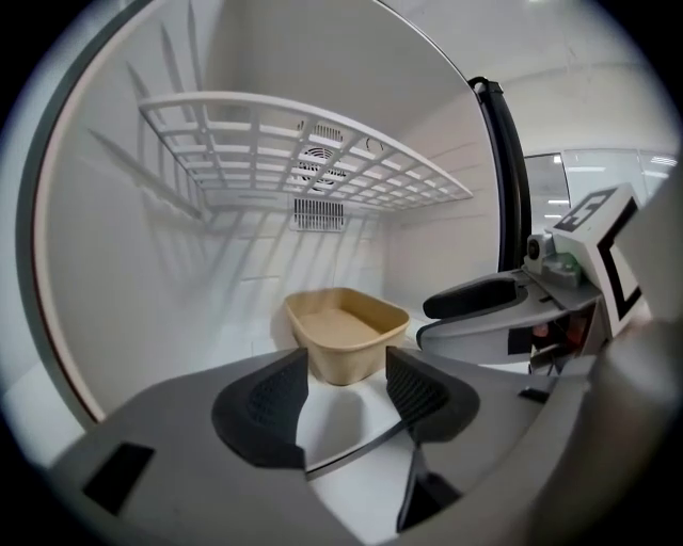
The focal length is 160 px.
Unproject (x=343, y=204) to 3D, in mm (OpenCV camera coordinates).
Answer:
(-4, -123, 279)

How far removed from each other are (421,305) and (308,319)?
0.705ft

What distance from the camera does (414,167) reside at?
13.7 centimetres

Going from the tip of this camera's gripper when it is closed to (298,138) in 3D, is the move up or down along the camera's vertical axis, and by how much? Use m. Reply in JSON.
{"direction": "up", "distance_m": 0.150}

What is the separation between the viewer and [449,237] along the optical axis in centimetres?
24.2

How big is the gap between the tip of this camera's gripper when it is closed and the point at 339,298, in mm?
181

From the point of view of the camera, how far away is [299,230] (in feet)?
0.807

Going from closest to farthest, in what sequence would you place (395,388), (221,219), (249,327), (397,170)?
(395,388)
(397,170)
(221,219)
(249,327)

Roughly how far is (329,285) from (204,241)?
203 millimetres

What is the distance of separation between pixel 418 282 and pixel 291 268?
23.8cm

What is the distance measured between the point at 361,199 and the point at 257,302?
23.6 cm

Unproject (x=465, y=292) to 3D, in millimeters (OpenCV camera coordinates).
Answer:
(124, 22, 142)

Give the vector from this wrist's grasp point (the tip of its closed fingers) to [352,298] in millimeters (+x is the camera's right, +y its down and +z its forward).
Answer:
(5, -7, 164)

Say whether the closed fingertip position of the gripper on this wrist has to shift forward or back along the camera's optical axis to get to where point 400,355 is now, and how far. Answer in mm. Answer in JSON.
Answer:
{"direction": "back", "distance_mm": 27}

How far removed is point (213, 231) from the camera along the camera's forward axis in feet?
0.591

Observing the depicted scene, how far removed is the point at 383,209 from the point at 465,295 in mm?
241

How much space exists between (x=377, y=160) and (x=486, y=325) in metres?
0.156

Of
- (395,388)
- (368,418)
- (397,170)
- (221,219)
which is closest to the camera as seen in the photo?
(395,388)

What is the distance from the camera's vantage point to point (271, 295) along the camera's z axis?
0.234m

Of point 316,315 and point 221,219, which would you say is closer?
point 221,219

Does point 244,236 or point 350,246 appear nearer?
point 244,236

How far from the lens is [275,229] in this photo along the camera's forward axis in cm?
22.6

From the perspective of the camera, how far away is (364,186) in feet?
0.642

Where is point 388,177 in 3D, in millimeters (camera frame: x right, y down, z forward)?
(50, -107, 164)

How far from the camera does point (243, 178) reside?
148 millimetres

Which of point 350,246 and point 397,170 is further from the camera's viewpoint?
point 350,246

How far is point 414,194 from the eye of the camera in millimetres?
220
